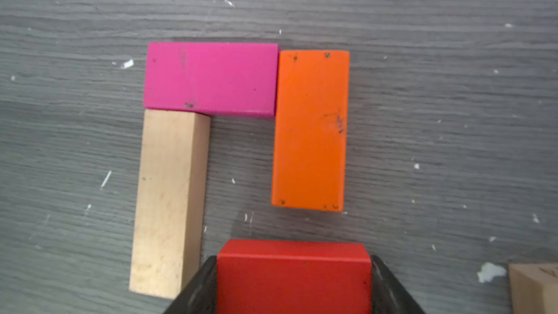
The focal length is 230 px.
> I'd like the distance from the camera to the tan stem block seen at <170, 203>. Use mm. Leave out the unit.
95
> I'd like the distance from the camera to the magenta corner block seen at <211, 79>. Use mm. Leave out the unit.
95
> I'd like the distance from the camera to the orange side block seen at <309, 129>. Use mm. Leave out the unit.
89
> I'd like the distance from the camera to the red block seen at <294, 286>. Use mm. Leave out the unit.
81
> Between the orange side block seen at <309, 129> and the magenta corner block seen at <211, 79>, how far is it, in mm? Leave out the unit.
46
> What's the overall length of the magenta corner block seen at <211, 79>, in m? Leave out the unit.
0.059
